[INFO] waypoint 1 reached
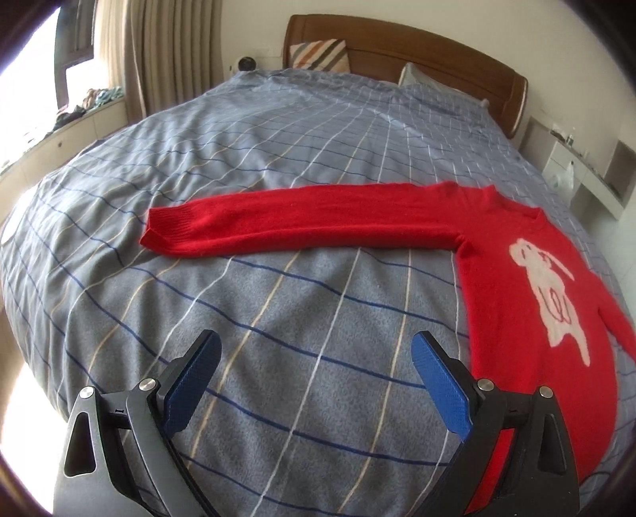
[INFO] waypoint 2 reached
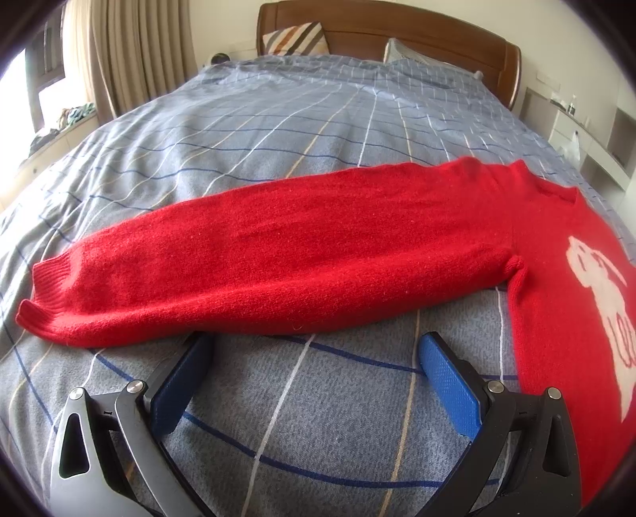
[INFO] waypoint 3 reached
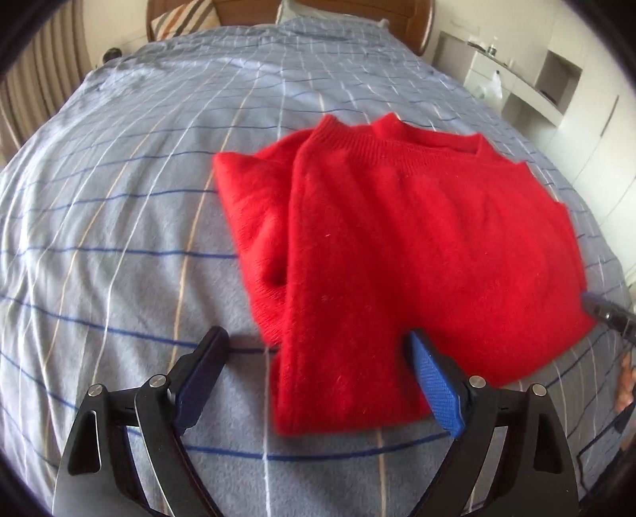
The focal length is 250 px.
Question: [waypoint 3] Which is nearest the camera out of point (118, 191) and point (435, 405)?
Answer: point (435, 405)

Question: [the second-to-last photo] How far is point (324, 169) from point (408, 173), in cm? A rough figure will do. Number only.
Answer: 7

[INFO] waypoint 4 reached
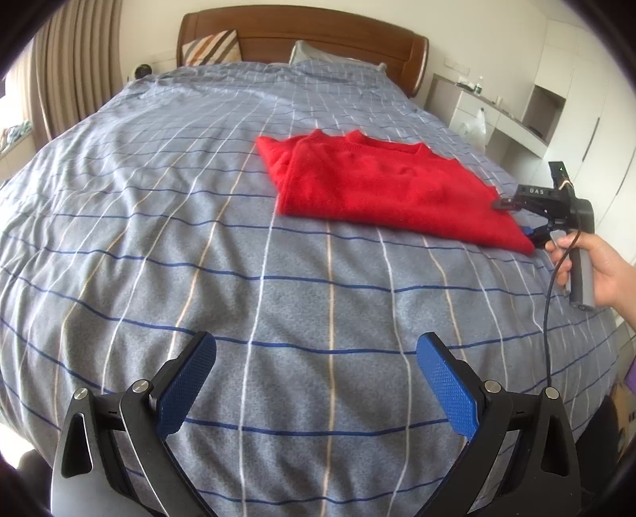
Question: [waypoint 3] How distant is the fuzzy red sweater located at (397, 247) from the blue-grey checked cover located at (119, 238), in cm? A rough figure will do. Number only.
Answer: 18

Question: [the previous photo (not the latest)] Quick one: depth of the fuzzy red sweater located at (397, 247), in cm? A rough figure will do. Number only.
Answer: 12

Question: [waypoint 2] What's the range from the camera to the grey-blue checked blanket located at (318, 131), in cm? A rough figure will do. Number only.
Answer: 24

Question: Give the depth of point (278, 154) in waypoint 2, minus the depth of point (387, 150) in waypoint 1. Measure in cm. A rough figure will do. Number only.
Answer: -21

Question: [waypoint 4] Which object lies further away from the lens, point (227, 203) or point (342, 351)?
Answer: point (227, 203)

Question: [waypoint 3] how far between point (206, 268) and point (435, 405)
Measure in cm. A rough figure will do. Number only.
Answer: 13

